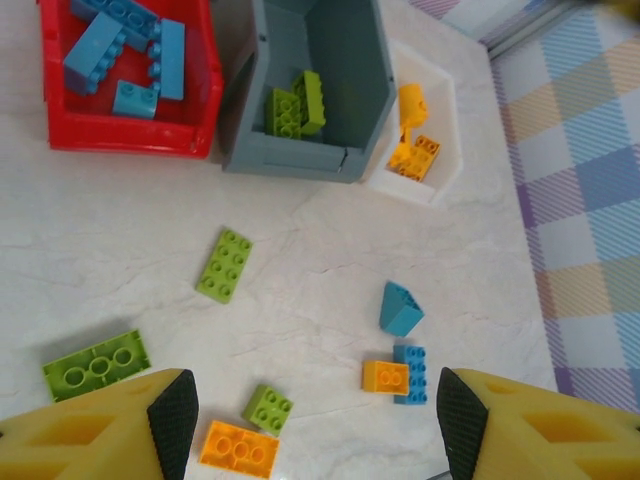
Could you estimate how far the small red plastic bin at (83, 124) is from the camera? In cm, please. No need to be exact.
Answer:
~28cm
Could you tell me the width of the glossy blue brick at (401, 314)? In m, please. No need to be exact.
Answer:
~0.04m
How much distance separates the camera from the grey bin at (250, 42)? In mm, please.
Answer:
~310mm
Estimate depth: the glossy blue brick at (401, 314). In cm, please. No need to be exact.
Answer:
~44cm
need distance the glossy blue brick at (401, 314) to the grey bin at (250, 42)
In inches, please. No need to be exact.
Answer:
~12in
